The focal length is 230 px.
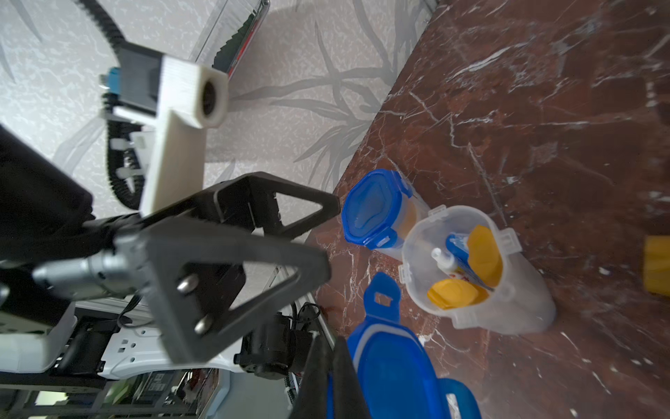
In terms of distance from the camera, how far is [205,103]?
5.23 inches

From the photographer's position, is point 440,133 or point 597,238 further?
point 440,133

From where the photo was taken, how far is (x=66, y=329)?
181 millimetres

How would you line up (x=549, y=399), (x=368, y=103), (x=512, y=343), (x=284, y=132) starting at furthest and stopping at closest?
(x=368, y=103), (x=284, y=132), (x=512, y=343), (x=549, y=399)

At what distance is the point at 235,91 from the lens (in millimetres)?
530

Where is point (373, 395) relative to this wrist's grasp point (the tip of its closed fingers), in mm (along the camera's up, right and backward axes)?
(-25, 20, -8)

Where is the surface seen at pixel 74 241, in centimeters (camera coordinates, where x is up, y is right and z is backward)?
(-1.8, -15.3, -14.2)

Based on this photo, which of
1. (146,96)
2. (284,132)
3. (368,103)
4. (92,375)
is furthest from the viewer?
(368,103)

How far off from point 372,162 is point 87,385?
0.575 metres

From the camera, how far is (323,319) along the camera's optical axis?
0.473 meters

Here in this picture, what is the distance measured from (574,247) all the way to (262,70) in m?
0.595

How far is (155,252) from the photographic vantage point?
97mm

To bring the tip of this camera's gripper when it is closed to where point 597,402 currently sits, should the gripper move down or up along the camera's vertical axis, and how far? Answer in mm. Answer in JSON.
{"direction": "down", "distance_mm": 92}

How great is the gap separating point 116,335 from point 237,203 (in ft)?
1.127

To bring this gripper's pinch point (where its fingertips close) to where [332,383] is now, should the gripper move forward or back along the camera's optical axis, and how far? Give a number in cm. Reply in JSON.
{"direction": "back", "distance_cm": 2.3}

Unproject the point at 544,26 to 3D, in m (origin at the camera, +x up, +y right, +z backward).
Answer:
(0.249, 0.316, -0.341)

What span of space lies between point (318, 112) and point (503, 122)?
0.411 metres

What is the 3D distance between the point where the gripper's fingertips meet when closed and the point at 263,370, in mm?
313

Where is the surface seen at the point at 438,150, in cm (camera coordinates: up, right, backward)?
(9.7, 19.3, -40.6)

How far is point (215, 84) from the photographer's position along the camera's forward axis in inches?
5.50

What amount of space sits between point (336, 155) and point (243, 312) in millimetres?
596

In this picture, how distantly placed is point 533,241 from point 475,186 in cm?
10.0

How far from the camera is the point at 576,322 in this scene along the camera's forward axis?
211 mm

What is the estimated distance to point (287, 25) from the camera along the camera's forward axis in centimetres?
52.4

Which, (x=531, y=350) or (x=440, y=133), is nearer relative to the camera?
(x=531, y=350)

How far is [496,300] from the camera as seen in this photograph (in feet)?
0.495

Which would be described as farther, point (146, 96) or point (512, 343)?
point (512, 343)
